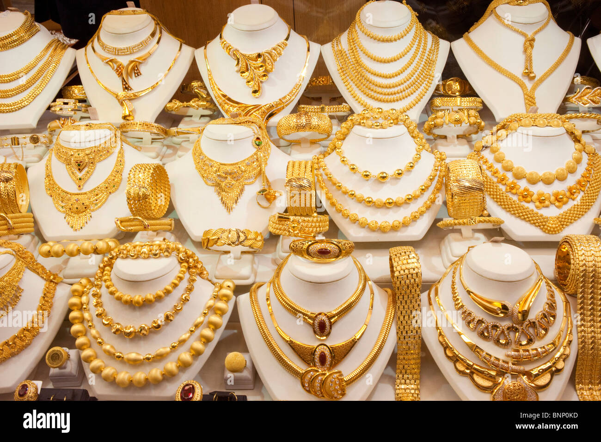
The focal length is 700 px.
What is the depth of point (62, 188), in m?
1.156
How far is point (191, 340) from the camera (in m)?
0.952
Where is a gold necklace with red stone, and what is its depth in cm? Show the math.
Position in the image: (319, 317)
Edge pixels: (276, 297), (355, 304)
Apparent span = √((355 - 276)² + (304 - 297)²) = 79 px
True span ≈ 10.5 cm
Distance = focal length · true span / apparent span = 700 · 10.5 / 79 = 93.0 cm
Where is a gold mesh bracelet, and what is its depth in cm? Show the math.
Position in the image: (407, 320)
Edge pixels: (405, 246), (408, 400)
Apparent span = √((408 - 405)² + (400 - 246)²) = 154 px
True span ≈ 20.6 cm
Distance = focal length · true span / apparent span = 700 · 20.6 / 154 = 93.6 cm
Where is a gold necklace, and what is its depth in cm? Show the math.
Position in the image: (314, 374)
Edge pixels: (266, 344), (372, 363)
Apparent span = √((372 - 266)² + (363 - 344)²) = 108 px
True span ≈ 14.2 cm
Distance = focal length · true span / apparent span = 700 · 14.2 / 108 = 92.0 cm
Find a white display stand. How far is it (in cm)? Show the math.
Position in the image: (497, 285)
Edge pixels: (484, 244), (490, 399)
Apparent span = √((490 - 484)² + (399 - 244)²) = 155 px
True span ≈ 20.2 cm
Distance = focal length · true span / apparent span = 700 · 20.2 / 155 = 91.2 cm
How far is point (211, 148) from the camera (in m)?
1.146
